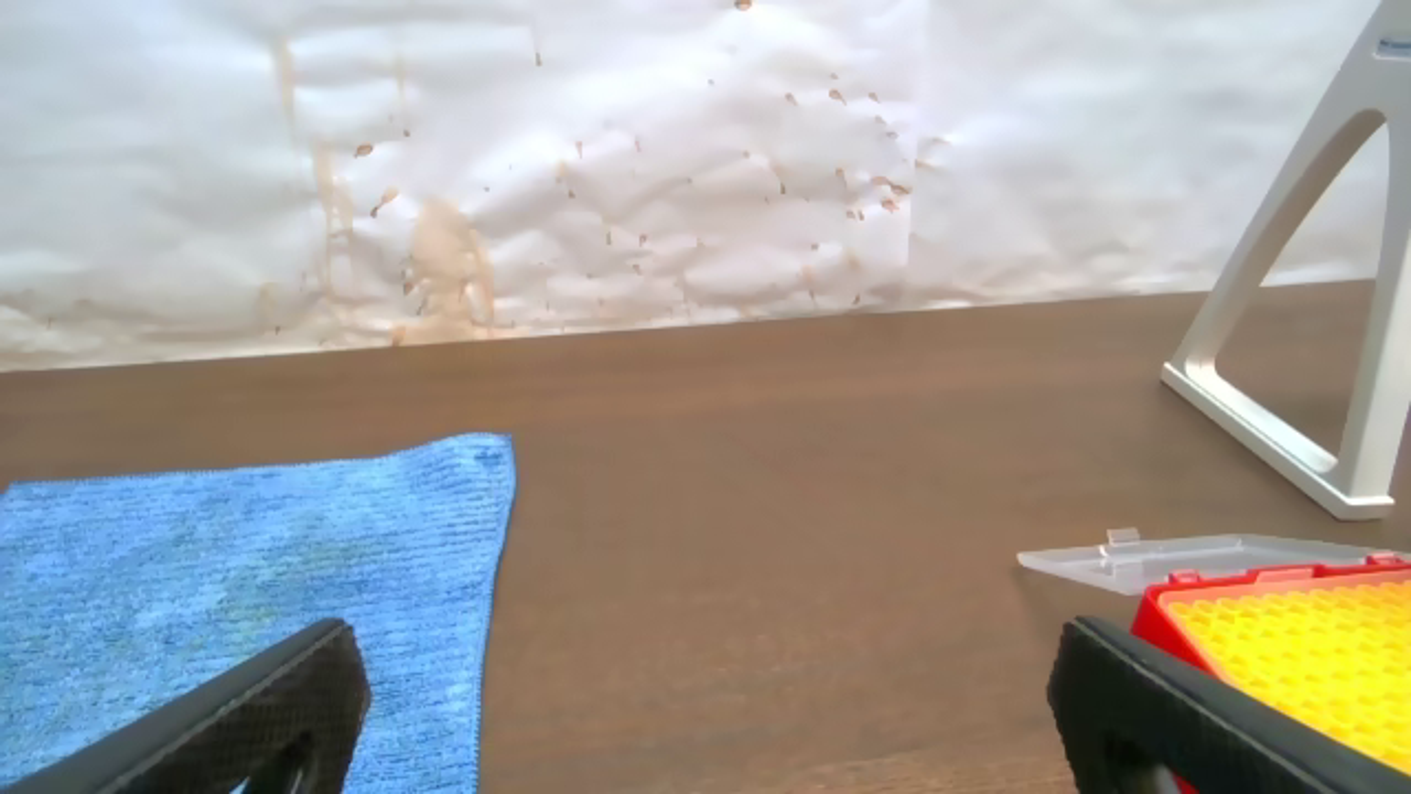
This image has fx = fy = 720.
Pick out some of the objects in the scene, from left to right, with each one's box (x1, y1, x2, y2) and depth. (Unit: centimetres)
1. blue cloth: [0, 434, 516, 794], 34.3 cm
2. red and yellow box: [1133, 554, 1411, 774], 23.8 cm
3. white plastic stand: [1162, 0, 1411, 521], 35.4 cm

